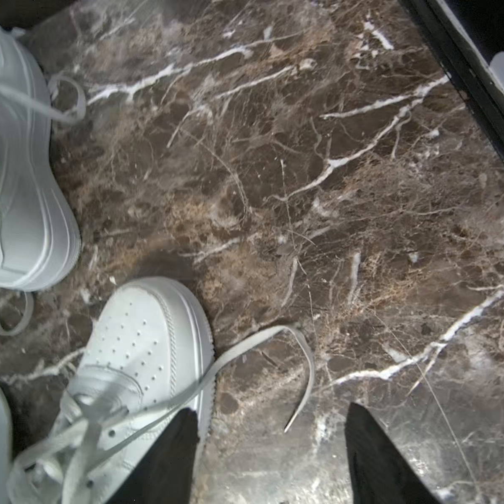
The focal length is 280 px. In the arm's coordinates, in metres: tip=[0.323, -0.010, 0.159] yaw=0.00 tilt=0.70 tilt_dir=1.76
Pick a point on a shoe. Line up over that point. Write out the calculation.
Shoe: at (146, 373)
Where the gripper would land: (294, 366)
Gap right in the image: about -0.100 m
Gap up in the image: about -0.001 m
Image right, in the arm's axes = (cos(yaw), sin(yaw)) = (cos(0.00), sin(0.00)) = (1.000, 0.000)
Image up, in the arm's axes = (-sin(yaw), cos(yaw)) = (0.000, 1.000)
Move = gap right * image right + gap up * image up = -0.100 * (1.000, 0.000) + (-0.001) * (0.000, 1.000) = (-0.100, -0.001) m
New position = tip + move = (0.323, -0.010) + (-0.100, -0.001) = (0.223, -0.011) m
Distance to move = sqrt((-0.100)^2 + (-0.001)^2) = 0.100 m
Lined up before the move (within 0.02 m)? 0.100 >= 0.02, so no
